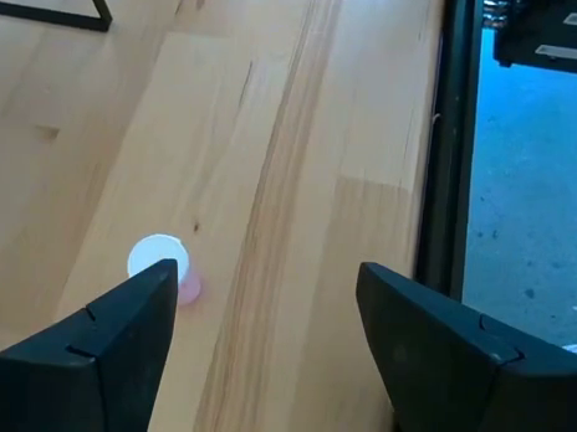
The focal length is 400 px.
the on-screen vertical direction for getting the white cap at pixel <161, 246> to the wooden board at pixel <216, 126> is up
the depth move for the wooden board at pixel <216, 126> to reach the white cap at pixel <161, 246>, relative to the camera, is closer
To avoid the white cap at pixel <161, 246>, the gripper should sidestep right.
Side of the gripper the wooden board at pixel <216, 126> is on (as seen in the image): left
